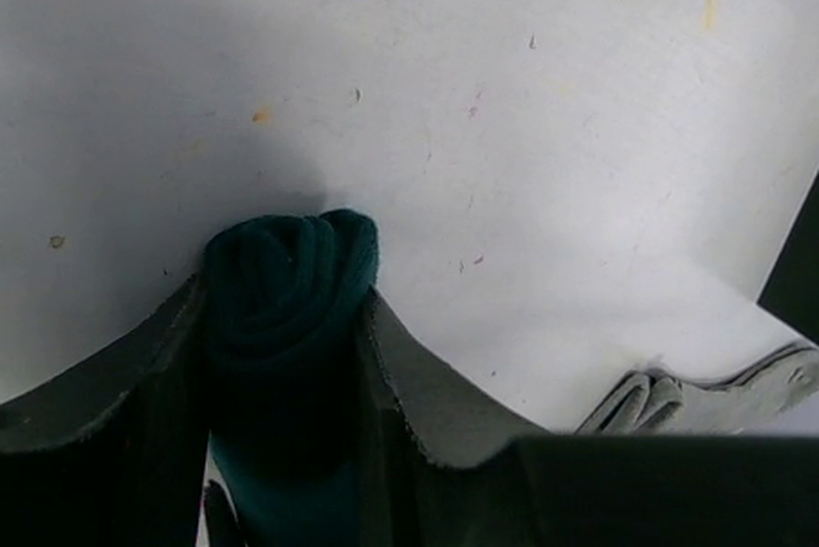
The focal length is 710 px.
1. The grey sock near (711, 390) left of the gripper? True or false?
False
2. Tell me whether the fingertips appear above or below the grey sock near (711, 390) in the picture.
In the picture, the fingertips are above the grey sock near (711, 390).
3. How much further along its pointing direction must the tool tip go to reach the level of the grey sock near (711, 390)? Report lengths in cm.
Estimated 10.2 cm.
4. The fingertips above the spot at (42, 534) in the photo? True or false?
True.
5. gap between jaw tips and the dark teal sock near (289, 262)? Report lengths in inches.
0.4 in, roughly.
